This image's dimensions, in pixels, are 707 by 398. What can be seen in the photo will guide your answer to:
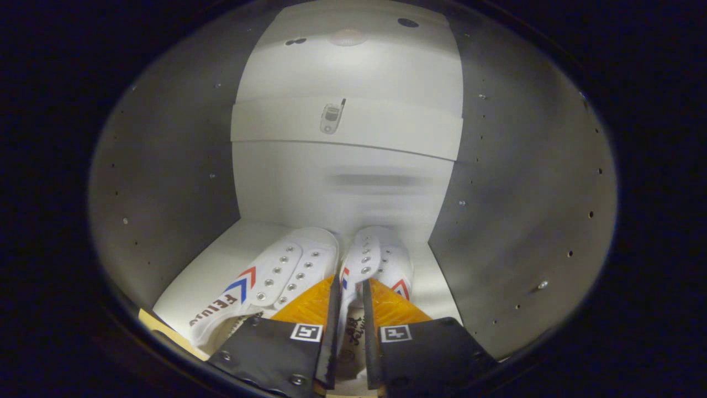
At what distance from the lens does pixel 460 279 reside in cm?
16.3

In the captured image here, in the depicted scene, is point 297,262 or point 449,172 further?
point 449,172

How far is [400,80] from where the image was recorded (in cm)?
17.6

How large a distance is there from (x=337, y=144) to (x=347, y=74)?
0.116 metres

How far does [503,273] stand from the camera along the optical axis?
0.102m

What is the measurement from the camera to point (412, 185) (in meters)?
0.240

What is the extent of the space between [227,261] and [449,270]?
0.955 ft

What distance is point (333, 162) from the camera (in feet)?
0.763

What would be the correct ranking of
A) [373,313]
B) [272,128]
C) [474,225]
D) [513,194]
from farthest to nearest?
[272,128], [474,225], [513,194], [373,313]

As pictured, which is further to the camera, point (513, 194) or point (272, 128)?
point (272, 128)

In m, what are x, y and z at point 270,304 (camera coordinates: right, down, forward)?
(-0.072, 0.093, 0.116)

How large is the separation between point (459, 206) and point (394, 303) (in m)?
0.161

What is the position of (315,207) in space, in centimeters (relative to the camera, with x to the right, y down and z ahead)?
(-6.4, 0.1, 26.6)

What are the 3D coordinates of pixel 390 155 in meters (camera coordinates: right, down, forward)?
(0.041, -0.076, 0.223)

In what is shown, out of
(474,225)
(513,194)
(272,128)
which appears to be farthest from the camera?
(272,128)

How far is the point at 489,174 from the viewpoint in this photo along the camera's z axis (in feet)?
0.474

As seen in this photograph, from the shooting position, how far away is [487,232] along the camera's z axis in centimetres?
13.9

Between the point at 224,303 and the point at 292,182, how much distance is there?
0.665ft

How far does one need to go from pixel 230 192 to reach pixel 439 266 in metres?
0.351

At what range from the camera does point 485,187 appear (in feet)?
0.495

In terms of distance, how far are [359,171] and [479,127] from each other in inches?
6.57

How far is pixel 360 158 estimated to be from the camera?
228mm

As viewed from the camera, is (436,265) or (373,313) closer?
(373,313)
